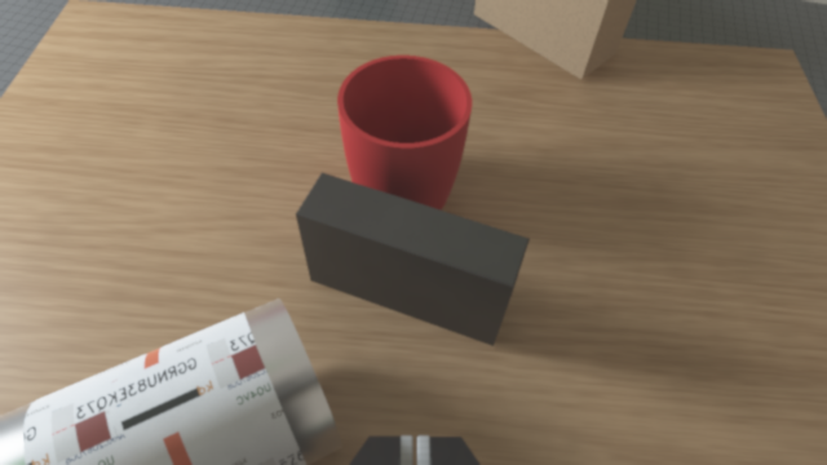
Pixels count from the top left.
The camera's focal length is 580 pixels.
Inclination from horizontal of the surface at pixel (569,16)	90 deg
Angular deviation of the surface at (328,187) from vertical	90 deg
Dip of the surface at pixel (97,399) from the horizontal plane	20 deg
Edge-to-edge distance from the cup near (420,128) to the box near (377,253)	0.017m
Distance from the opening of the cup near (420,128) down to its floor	0.061m
